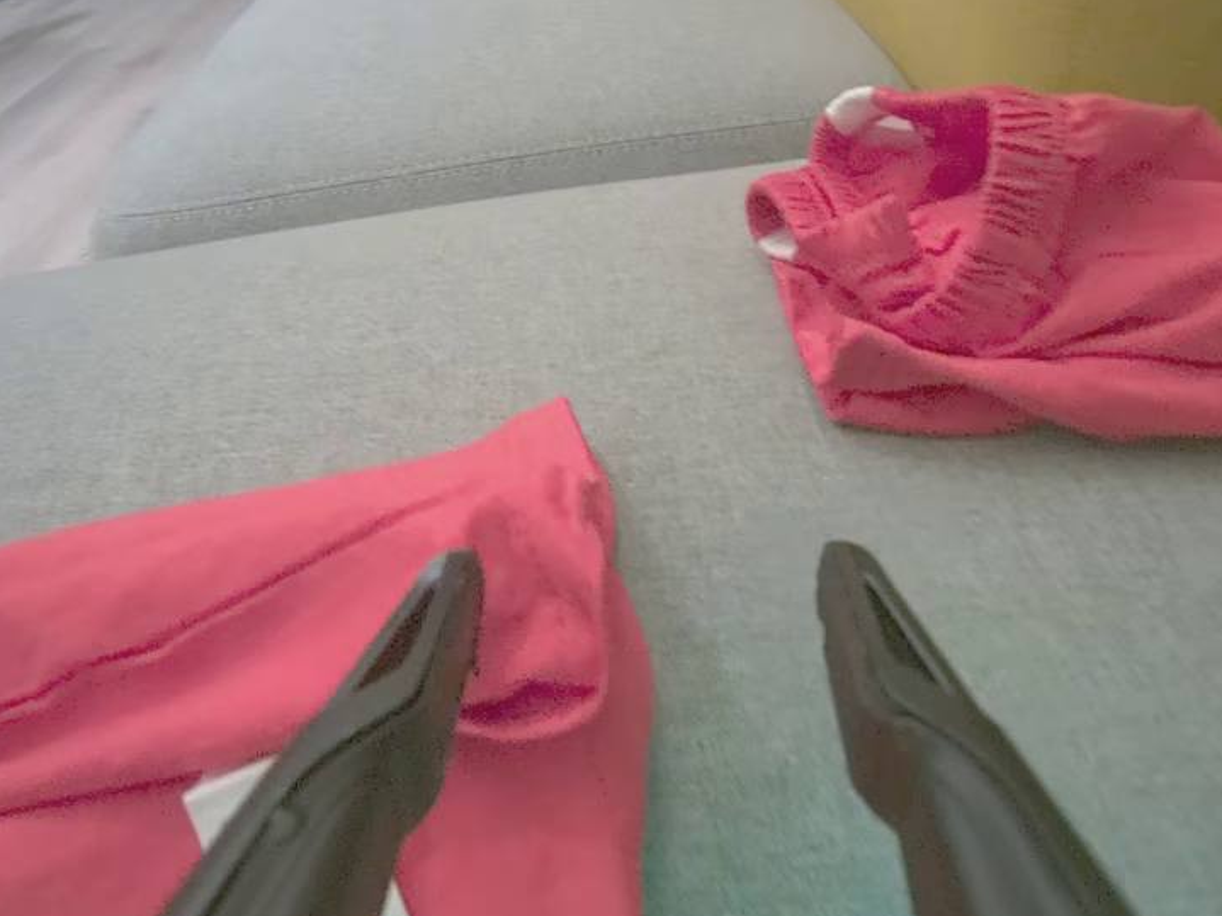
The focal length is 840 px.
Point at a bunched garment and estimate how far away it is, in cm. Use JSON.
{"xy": [1076, 269], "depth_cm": 20.7}
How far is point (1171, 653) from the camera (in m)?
0.164
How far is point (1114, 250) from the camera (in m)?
0.207
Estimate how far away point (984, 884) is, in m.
0.066
